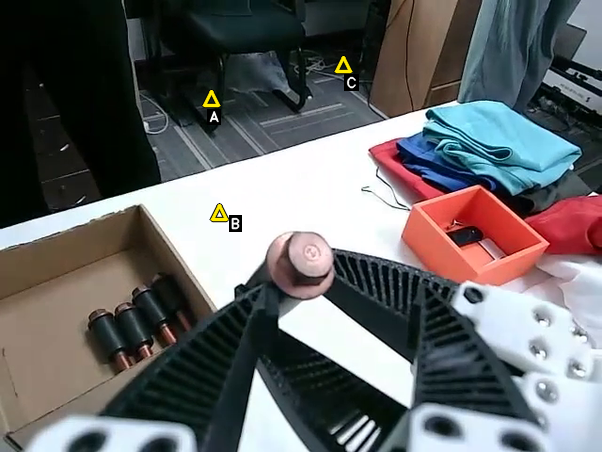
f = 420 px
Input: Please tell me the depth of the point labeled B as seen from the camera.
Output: 19.4 inches
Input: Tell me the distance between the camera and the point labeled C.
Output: 105.3 inches
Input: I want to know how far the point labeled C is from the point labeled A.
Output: 37.5 inches
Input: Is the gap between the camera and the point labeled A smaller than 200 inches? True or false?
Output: True
